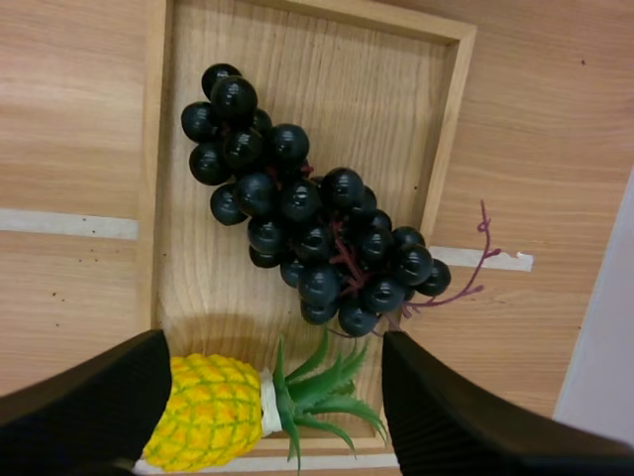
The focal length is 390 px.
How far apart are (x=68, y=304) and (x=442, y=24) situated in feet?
0.844

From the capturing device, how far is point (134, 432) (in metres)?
0.096

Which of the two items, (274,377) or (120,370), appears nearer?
(120,370)

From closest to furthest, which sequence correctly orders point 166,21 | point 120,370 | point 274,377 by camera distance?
point 120,370 → point 166,21 → point 274,377

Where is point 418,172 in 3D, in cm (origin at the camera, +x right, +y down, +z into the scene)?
(5.9, -4.1, 22.7)

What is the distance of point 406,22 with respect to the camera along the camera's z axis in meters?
0.191

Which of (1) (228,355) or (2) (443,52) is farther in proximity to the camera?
(1) (228,355)

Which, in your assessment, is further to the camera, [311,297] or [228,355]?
[228,355]

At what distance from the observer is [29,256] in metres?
0.212

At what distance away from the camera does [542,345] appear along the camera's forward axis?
0.934 feet

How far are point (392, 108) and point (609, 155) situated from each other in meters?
0.157

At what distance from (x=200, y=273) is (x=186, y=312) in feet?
0.086

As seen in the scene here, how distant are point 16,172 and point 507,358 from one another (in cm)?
33.5

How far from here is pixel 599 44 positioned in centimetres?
23.2

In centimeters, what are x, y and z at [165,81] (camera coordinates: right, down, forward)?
(-7.5, -7.9, 18.8)

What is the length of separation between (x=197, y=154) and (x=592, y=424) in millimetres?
316

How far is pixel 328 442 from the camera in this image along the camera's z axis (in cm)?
24.5

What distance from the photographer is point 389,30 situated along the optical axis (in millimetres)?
200

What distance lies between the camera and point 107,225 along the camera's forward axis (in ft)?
0.704

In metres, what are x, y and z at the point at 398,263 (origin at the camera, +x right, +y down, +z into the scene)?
(0.039, 0.011, 0.188)

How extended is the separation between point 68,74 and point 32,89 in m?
0.020

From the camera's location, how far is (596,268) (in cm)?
27.5

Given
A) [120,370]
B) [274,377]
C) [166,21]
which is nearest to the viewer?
[120,370]
